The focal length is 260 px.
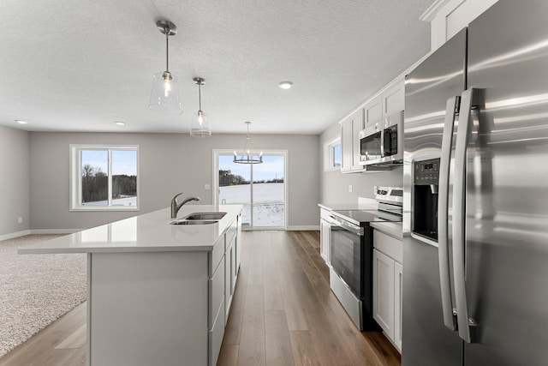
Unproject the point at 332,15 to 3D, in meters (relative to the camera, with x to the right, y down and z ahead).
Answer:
(0.44, -1.27, 1.95)

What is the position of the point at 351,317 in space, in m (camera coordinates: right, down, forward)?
(0.70, 1.22, 2.33)

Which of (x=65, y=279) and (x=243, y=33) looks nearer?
(x=243, y=33)

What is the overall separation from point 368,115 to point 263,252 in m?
2.84

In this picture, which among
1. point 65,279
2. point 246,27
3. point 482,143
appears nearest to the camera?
point 482,143

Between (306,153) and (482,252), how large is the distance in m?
5.97

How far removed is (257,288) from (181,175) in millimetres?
4347

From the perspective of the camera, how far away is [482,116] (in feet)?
2.67

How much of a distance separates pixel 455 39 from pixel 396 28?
4.57ft

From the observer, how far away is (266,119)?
509 cm

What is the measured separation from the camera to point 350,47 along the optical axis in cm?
241

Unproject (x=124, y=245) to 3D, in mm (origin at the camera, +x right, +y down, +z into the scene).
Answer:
(-828, 346, 1427)

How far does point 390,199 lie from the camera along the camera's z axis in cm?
300

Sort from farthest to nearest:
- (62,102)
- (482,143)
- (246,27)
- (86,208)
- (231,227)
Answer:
(86,208) → (62,102) → (231,227) → (246,27) → (482,143)

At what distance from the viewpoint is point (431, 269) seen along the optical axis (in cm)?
109

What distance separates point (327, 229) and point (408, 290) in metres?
1.97

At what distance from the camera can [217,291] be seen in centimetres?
174

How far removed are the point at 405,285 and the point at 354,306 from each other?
3.68ft

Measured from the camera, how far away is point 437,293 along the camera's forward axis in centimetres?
105

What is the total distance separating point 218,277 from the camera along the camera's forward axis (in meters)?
1.80

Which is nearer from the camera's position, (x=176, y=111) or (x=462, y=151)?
(x=462, y=151)

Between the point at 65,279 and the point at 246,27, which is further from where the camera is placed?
the point at 65,279

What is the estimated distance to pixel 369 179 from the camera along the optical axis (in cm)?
380
